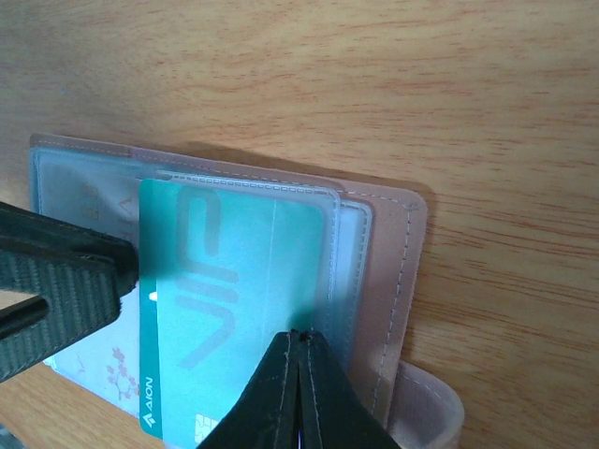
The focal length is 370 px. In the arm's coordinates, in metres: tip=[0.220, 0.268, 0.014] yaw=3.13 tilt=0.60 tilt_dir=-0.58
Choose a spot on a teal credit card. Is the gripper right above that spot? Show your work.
Teal credit card: at (231, 259)
Going straight down, the gripper lands at: (312, 340)
Error right in the image ≈ -0.018 m
Error up in the image ≈ 0.024 m
Image right, in the arm's axes = (cos(yaw), sin(yaw)) = (cos(3.13), sin(3.13)) = (-1.000, 0.012)
Image up, in the arm's axes = (-sin(yaw), cos(yaw)) = (-0.012, -1.000)
Move = error right × image right + error up × image up = -0.018 × (-1.000, 0.012) + 0.024 × (-0.012, -1.000) = (0.018, -0.024) m
Goal = tip + move = (0.220, 0.268) + (0.018, -0.024) = (0.238, 0.244) m
Distance to move = √(0.018² + (-0.024)²) = 0.030 m
Lined up (within 0.02 m)? 0.030 ≥ 0.02, so no
